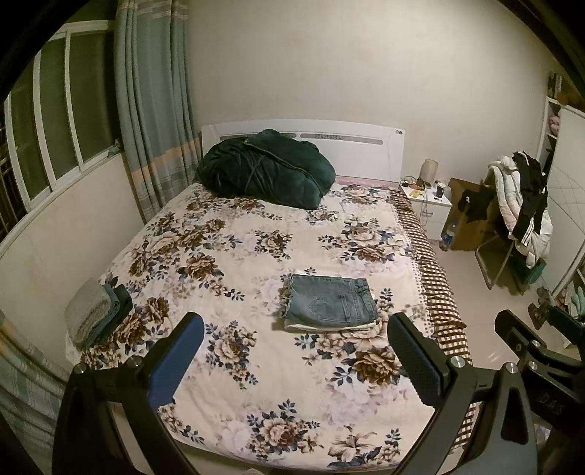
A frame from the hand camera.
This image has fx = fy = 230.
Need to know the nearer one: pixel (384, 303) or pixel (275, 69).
pixel (384, 303)

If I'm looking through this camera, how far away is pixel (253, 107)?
roughly 1.64 meters

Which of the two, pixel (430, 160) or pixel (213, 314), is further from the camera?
pixel (430, 160)

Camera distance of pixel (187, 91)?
roughly 1.49 meters

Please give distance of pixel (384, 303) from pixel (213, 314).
roughly 0.67 meters

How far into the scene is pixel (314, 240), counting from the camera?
roughly 1.14 meters

